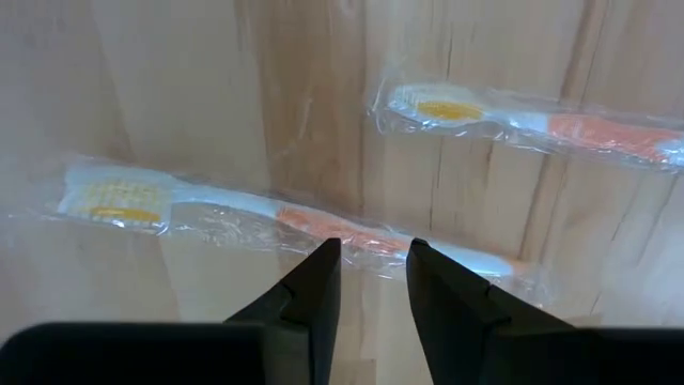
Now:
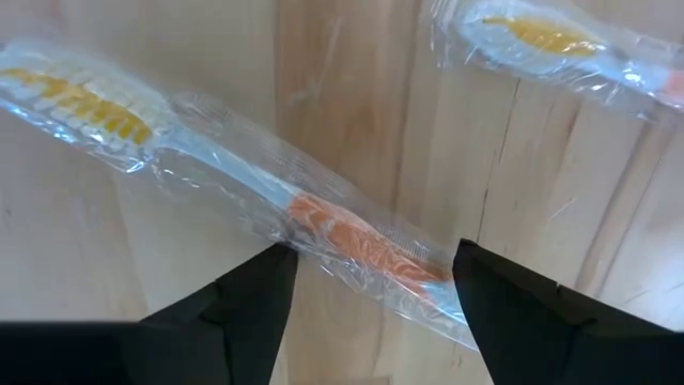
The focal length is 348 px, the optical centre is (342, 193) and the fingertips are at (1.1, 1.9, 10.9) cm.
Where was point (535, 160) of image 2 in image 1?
[465, 184]
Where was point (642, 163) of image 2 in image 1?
[550, 178]
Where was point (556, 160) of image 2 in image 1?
[482, 181]
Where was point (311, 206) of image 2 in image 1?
[296, 217]
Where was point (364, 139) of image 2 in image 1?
[334, 175]
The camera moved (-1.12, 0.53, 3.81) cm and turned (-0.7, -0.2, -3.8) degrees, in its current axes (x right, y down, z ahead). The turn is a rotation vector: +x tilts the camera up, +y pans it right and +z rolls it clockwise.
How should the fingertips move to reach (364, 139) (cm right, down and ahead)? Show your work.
Same point in image 1: (334, 175)
Lens distortion: small
Corrected for the turn = (334, 175) rotated by (0.7, 0.2, 3.8) degrees = (337, 170)
Parallax in y = 170 - 139 = 31 px
Pixels from centre = 170 - 193 = -23 px
Depth = (focal length × move down - pixels from centre × move ahead) / parallax = (348 × 0.53 - (-23) × 3.81) / 31 = (184.44 - (-87.63)) / 31 = 272.07 / 31 = 8.8 cm
Right of the camera = (x - centre x) × depth / focal length = (364 - 342) × 8.8 / 348 = 0.6 cm
Down from the camera = (y - centre y) × depth / focal length = (139 - 193) × 8.8 / 348 = -1.4 cm
From the fingertips = (right, down, depth) - fingertips = (0.6, -1.4, 8.8) - (1.1, 1.9, 10.9) = (-0.5, -3.3, -2.1) cm
Between the fingers? no
